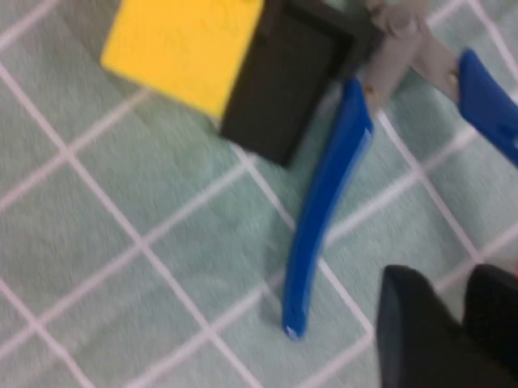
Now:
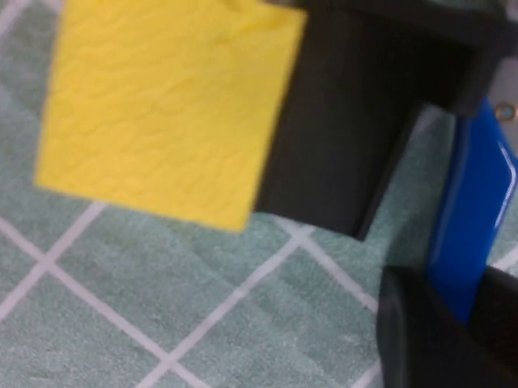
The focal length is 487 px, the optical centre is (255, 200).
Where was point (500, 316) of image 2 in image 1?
on the gripper
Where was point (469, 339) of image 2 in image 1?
on the gripper
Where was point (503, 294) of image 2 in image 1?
on the gripper
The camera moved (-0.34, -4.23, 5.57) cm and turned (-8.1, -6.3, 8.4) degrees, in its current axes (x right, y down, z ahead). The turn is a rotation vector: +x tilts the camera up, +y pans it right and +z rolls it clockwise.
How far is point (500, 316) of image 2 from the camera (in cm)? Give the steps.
Match in image 1: it moves with the camera, so can't triangulate
Depth by eye ≈ 9.4 cm
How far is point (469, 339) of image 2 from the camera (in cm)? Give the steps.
Match in image 1: it moves with the camera, so can't triangulate
Depth by eye ≈ 7.5 cm
